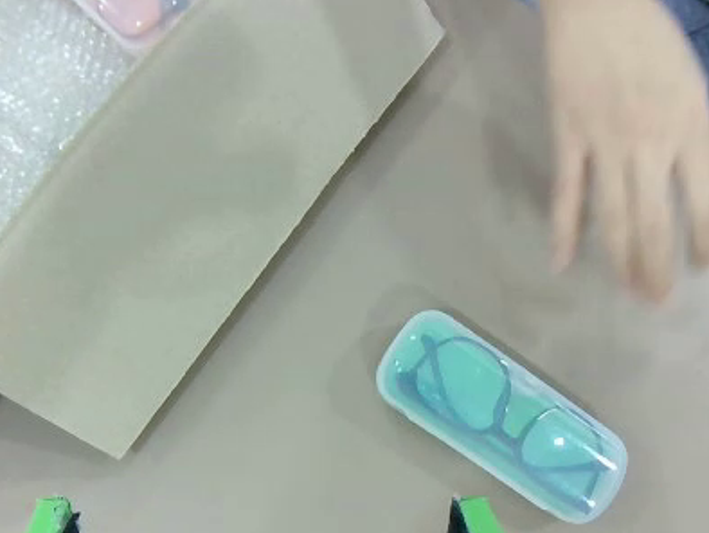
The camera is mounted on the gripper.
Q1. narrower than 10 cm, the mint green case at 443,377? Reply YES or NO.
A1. YES.

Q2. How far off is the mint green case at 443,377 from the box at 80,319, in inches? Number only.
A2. 7.8

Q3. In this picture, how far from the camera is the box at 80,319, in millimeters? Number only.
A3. 319

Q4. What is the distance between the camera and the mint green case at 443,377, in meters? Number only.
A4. 0.355

